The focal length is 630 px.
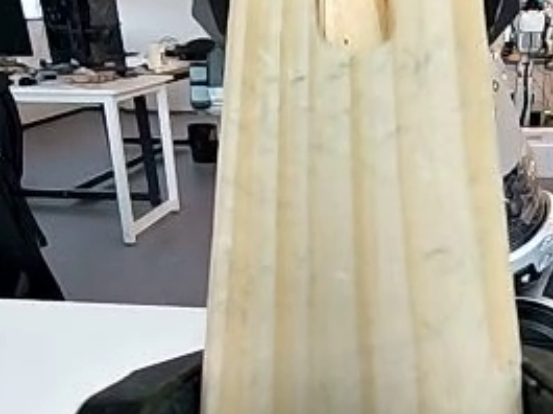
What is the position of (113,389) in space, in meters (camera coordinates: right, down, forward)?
(-0.020, 0.022, 0.076)

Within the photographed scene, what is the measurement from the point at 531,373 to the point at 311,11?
62 mm

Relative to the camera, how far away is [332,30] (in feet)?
0.328

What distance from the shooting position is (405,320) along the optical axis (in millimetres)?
75

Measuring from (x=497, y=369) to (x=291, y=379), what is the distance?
0.025m

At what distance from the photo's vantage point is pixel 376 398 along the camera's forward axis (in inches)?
2.80

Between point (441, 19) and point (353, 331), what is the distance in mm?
50

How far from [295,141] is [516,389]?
1.78 inches

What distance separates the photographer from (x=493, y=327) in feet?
0.241

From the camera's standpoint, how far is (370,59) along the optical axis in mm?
97

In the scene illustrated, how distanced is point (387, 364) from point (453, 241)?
0.019m

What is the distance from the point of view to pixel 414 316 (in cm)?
7.5

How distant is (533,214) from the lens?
0.351 m

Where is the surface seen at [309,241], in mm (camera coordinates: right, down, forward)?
(4, 5, 83)

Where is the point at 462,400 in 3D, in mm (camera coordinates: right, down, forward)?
(21, 22, 69)

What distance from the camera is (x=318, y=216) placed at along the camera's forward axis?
0.085 metres

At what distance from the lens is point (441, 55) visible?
95 mm
